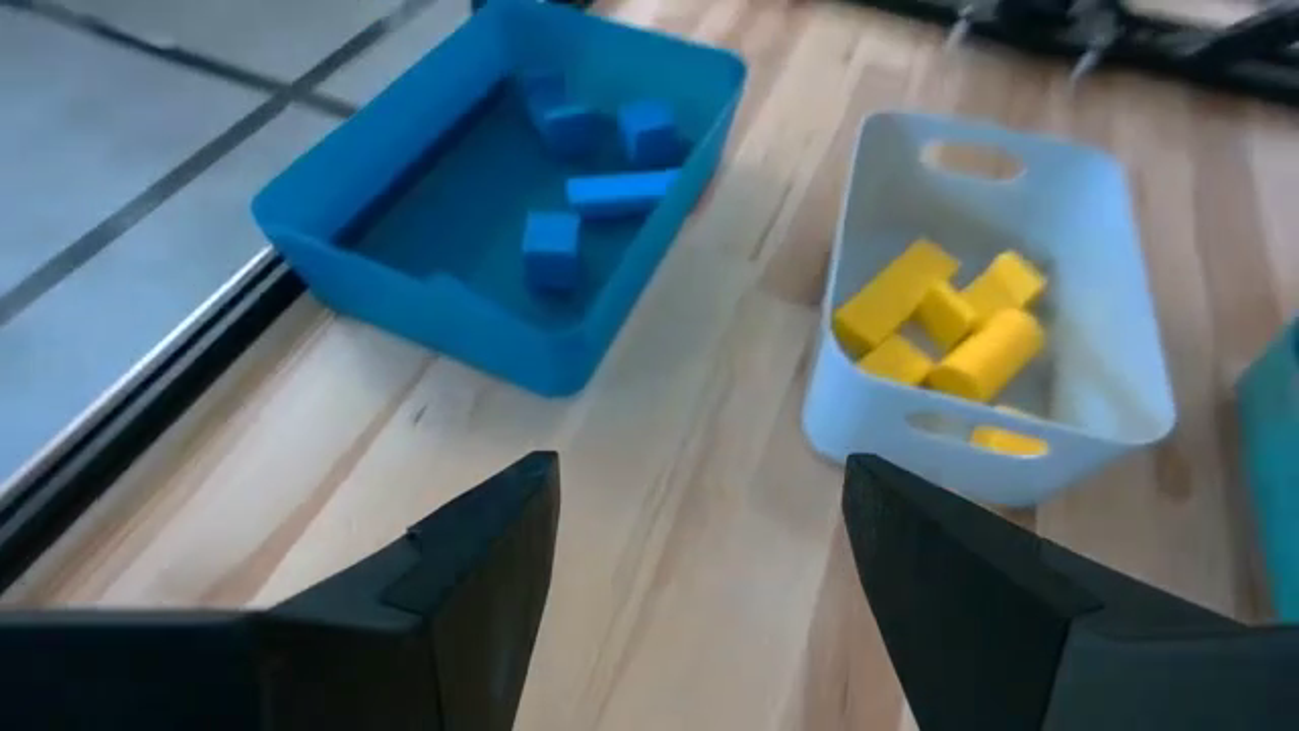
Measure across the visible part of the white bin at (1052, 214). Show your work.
Real size ≈ 16.6 cm
Edge pixels: (829, 280), (1158, 348)
Apparent size = √((1158 - 829)² + (348 - 280)²) = 336 px
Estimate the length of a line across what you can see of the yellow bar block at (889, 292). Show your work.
Real size ≈ 2.9 cm
Edge pixels: (876, 277), (910, 315)
Apparent size = √((910 - 876)² + (315 - 277)²) = 51 px
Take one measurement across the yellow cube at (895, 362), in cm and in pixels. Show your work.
Real size ≈ 2.8 cm
Edge pixels: (877, 349), (921, 381)
Apparent size = √((921 - 877)² + (381 - 349)²) = 54 px
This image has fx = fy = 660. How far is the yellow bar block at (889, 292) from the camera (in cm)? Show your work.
Depth = focal length × real size / apparent size = 660 × 2.9 / 51 = 37.5 cm
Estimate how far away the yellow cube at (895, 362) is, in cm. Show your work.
Depth = focal length × real size / apparent size = 660 × 2.8 / 54 = 34.2 cm
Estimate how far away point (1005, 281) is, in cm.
37.0
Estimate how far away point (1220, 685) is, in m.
0.045
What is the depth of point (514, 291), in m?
0.381
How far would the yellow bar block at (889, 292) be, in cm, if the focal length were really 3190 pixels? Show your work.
Depth = focal length × real size / apparent size = 3190 × 2.9 / 51 = 181.4 cm
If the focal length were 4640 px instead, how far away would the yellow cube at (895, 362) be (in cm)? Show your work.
Depth = focal length × real size / apparent size = 4640 × 2.8 / 54 = 240.6 cm
